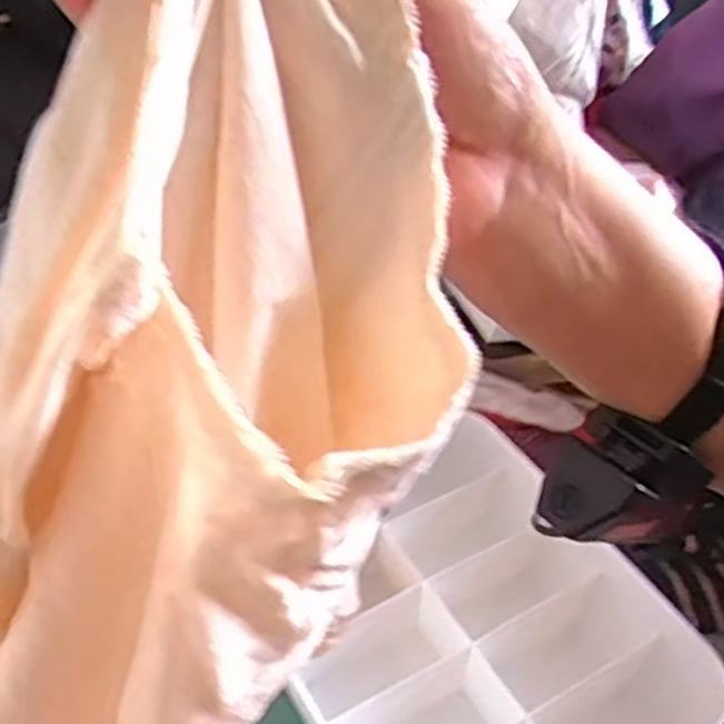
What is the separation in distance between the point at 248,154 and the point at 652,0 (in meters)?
1.125

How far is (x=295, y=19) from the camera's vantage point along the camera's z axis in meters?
0.194

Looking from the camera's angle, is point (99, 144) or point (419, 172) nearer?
point (99, 144)

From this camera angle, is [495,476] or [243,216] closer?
[243,216]

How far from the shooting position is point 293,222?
0.197 m

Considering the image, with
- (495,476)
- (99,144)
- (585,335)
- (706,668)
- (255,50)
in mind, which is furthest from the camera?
(495,476)

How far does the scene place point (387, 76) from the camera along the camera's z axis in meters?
0.199

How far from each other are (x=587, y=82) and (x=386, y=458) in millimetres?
726

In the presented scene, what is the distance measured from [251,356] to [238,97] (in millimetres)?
57

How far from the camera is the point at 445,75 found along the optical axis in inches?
8.36

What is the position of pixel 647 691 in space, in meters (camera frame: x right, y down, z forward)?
(0.186, 0.215, 0.538)

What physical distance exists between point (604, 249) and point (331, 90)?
9.6 centimetres

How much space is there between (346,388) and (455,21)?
0.096 meters

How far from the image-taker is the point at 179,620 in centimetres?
18.4

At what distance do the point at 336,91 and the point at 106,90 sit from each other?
0.058 metres

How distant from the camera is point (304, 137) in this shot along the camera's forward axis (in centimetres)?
20.8

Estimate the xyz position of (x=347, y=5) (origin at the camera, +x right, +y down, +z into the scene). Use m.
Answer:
(-0.004, -0.081, 0.197)

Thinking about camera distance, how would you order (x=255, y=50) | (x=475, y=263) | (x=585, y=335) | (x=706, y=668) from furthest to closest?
1. (x=706, y=668)
2. (x=585, y=335)
3. (x=475, y=263)
4. (x=255, y=50)

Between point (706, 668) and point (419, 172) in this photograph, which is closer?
point (419, 172)

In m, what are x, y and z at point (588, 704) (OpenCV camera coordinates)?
(0.150, 0.228, 0.546)

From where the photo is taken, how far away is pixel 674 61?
98.9 cm

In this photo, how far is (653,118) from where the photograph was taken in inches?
35.08

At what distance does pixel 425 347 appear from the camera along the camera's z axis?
21.3 centimetres
